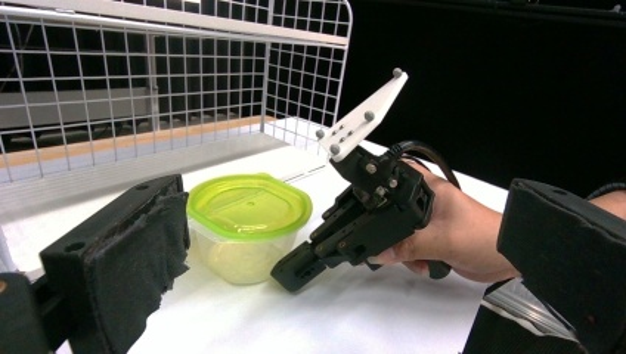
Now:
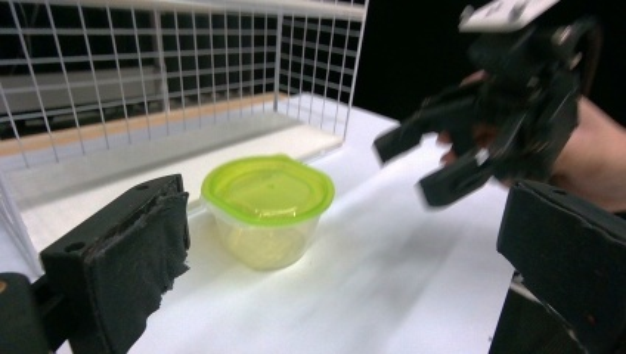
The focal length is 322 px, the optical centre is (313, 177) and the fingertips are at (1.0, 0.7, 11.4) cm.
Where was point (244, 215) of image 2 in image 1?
[225, 231]
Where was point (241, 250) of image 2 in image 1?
[220, 264]
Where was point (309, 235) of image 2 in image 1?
[286, 251]
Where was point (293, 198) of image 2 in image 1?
[271, 215]
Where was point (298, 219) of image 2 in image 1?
[277, 234]
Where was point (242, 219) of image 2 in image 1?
[223, 233]
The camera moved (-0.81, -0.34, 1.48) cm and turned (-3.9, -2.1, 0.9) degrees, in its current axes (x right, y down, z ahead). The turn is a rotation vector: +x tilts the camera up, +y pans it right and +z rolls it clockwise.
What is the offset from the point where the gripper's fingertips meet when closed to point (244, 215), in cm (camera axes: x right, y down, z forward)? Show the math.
In image 1: (225, 231)
Lens distortion: small
Without the rotation = (225, 231) rotated by (3.9, 2.1, -0.9) degrees = (239, 210)
Shift in x = 239 − 244 = -5 px, too small to triangulate
Estimated depth ≈ 22.6 cm
Right of the camera = (x − centre x) × depth / focal length = (244 − 313) × 22.6 / 322 = -4.8 cm
Down from the camera = (y − centre y) × depth / focal length = (215 − 177) × 22.6 / 322 = 2.7 cm
Offset = (right, down, depth) − fingertips = (-4.8, 2.7, 22.6) − (1.0, 0.7, 11.4) = (-5.8, 2.0, 11.2) cm
Is that point where the fingertips would close? no
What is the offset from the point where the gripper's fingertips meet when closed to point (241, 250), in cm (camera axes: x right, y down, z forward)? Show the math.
In image 1: (220, 264)
Lens distortion: small
Without the rotation = (220, 264) rotated by (3.9, 2.1, -0.9) degrees = (235, 241)
Shift in y = 241 − 250 = -9 px, too small to triangulate
Estimated depth ≈ 25.0 cm
Right of the camera = (x − centre x) × depth / focal length = (241 − 313) × 25.0 / 322 = -5.6 cm
Down from the camera = (y − centre y) × depth / focal length = (250 − 177) × 25.0 / 322 = 5.7 cm
Offset = (right, down, depth) − fingertips = (-5.6, 5.7, 25.0) − (1.0, 0.7, 11.4) = (-6.6, 5.0, 13.6) cm
Is that point where the fingertips would close? no
